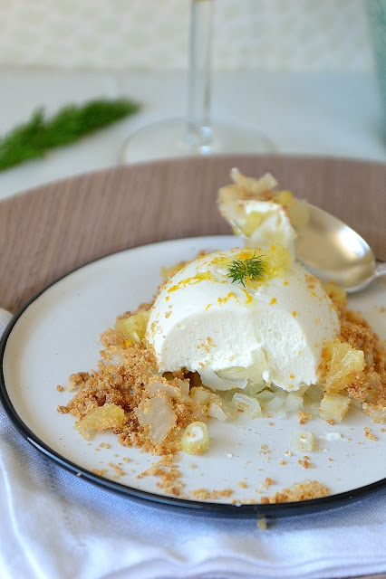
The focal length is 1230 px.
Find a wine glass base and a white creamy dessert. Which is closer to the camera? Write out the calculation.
Wine glass base: pixel (185, 146), depth ≈ 67.3 cm
White creamy dessert: pixel (244, 321), depth ≈ 43.4 cm
Depths: 43.4 < 67.3
Closer: white creamy dessert
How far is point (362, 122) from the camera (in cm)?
71.4
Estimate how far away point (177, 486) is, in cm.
39.0
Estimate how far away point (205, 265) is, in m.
0.45
